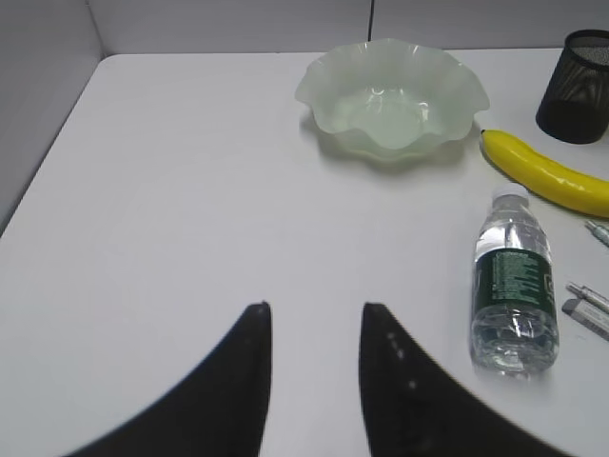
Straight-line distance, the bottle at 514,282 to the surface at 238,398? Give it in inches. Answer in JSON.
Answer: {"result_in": 12.1}
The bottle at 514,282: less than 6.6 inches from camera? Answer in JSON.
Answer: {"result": false}
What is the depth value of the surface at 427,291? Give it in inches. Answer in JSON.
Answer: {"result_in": 16.2}
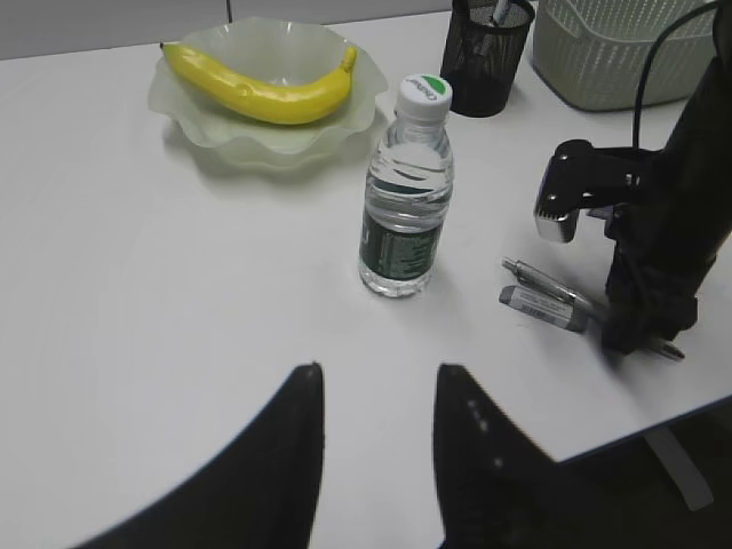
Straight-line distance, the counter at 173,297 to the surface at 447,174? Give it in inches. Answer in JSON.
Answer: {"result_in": 8.7}
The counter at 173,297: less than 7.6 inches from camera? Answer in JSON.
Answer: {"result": false}
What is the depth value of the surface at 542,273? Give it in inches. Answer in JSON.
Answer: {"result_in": 17.5}
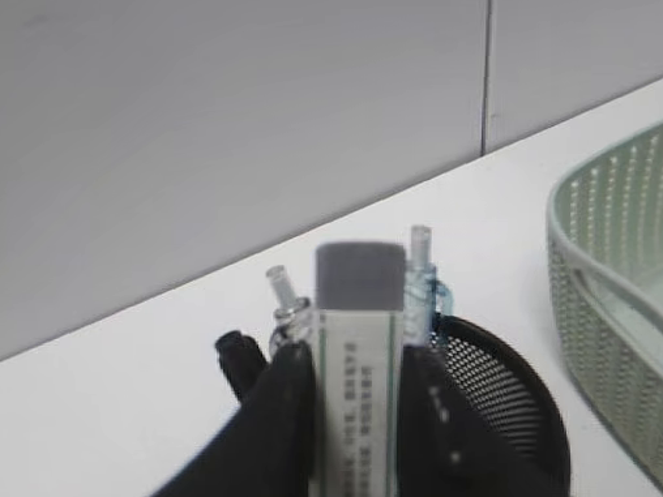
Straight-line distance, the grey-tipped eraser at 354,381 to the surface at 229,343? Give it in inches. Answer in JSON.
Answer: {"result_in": 2.8}
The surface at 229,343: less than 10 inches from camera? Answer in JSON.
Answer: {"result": true}
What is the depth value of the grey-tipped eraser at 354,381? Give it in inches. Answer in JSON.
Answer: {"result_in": 4.2}
